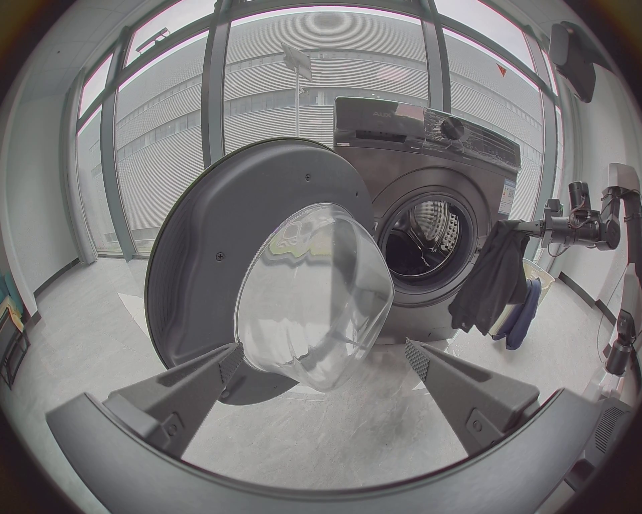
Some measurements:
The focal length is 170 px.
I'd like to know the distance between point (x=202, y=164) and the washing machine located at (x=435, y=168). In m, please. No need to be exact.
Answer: The segment joining point (x=202, y=164) and the washing machine located at (x=435, y=168) has a length of 1.32 metres.
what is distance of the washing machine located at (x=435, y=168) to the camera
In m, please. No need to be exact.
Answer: Looking through the camera, the washing machine located at (x=435, y=168) is about 0.36 metres away.
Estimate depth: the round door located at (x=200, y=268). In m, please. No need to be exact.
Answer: The camera is separated from the round door located at (x=200, y=268) by 0.13 metres.
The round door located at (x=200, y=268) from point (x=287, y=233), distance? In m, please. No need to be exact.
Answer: Measured in 3D, the distance from the round door located at (x=200, y=268) to point (x=287, y=233) is 0.10 metres.
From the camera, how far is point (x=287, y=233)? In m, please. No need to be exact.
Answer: The picture puts point (x=287, y=233) at a depth of 0.19 metres.
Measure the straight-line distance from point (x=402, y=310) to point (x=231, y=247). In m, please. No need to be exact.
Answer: Measured in 3D, the distance from point (x=402, y=310) to point (x=231, y=247) is 0.59 metres.
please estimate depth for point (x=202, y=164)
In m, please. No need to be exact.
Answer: The estimated depth of point (x=202, y=164) from the camera is 0.97 metres.
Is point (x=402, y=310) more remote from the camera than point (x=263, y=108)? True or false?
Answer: False
